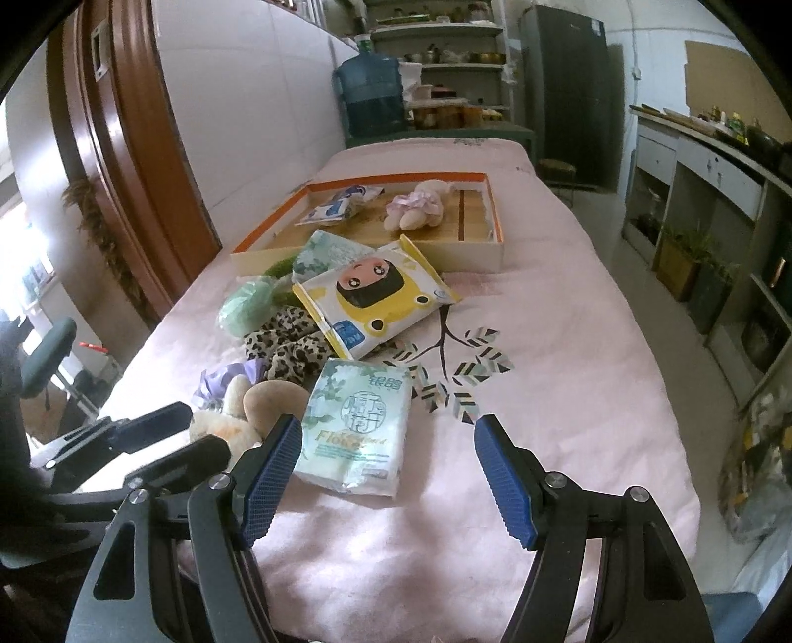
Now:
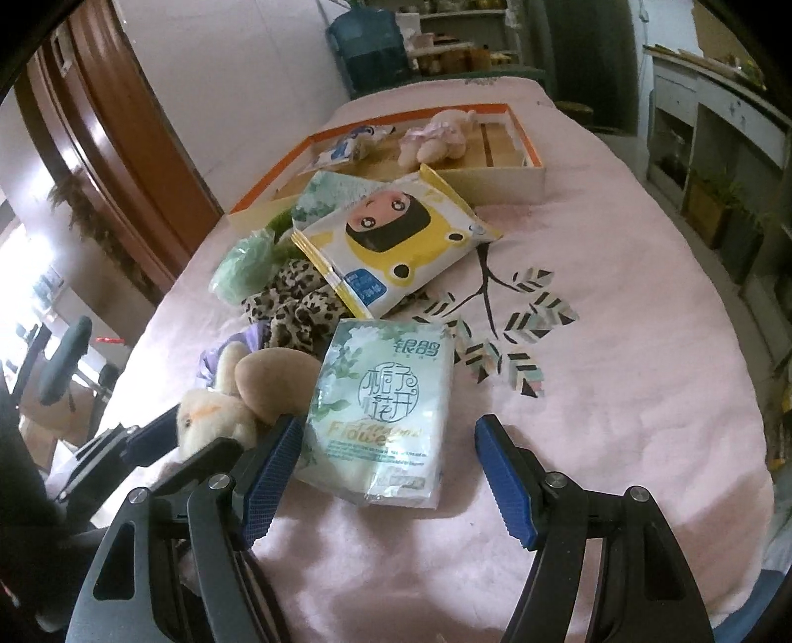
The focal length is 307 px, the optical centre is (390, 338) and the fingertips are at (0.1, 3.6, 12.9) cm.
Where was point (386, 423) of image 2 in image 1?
[360, 434]
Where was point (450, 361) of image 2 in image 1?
[409, 395]
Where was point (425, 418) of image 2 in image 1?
[389, 431]
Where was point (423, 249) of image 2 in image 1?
[396, 308]
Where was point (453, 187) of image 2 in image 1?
[425, 257]
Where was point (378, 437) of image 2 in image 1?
[354, 443]
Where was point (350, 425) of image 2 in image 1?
[334, 434]
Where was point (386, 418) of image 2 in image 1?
[360, 430]
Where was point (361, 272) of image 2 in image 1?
[346, 323]
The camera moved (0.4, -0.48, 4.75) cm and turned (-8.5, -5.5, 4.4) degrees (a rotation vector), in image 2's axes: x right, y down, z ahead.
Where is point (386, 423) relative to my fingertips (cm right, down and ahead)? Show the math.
Same point in image 1: (360, 434)
Lens distortion: too large to triangulate
Depth by eye ≈ 11.2 cm
Right of the camera = (x - centre x) · depth / focal length = (386 - 390) · 11.2 / 307 = -0.1 cm
Down from the camera = (y - centre y) · depth / focal length = (423 - 338) · 11.2 / 307 = 3.1 cm
From the fingertips = (right, down, depth) - fingertips = (-0.1, 3.1, 11.2) - (0.1, 3.6, 12.9) = (-0.2, -0.5, -1.7) cm
Between the fingers? yes
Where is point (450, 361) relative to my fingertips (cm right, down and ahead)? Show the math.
Same point in image 1: (409, 395)
Lens distortion: too large to triangulate
Depth by eye ≈ 12.4 cm
Right of the camera = (x - centre x) · depth / focal length = (450 - 390) · 12.4 / 307 = 2.4 cm
Down from the camera = (y - centre y) · depth / focal length = (361 - 338) · 12.4 / 307 = 0.9 cm
From the fingertips = (right, down, depth) - fingertips = (2.4, 0.9, 12.4) - (0.1, 3.6, 12.9) = (2.3, -2.7, -0.5) cm
Between the fingers? no
